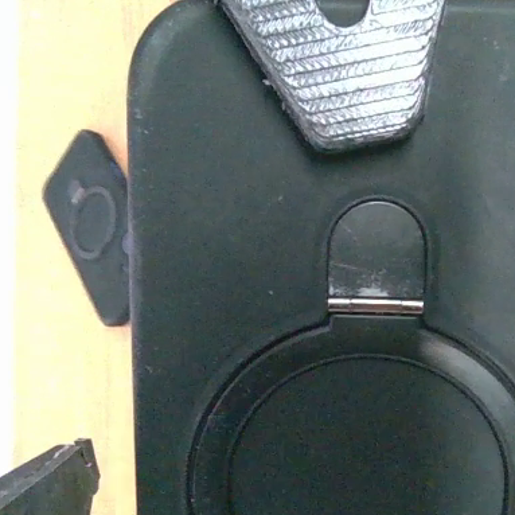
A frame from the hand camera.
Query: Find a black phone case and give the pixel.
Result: (386, 226)
